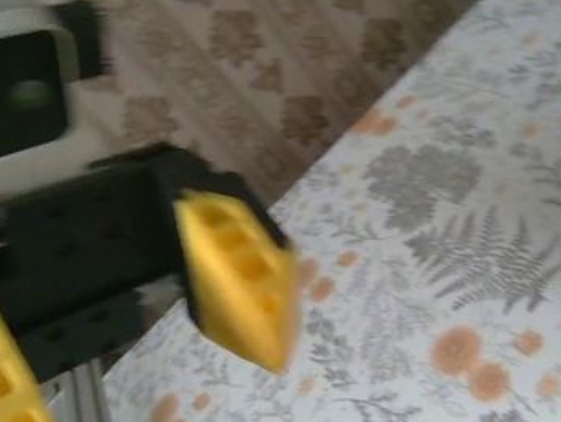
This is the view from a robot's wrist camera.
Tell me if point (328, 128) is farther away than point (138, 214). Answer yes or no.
yes

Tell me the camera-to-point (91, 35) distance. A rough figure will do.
8 in

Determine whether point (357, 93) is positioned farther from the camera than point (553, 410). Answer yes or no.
yes

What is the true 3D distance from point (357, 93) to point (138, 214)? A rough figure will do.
26 in

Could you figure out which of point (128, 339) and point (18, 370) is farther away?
point (128, 339)

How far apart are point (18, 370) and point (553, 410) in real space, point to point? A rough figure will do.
13 in

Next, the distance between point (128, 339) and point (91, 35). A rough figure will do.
4 in

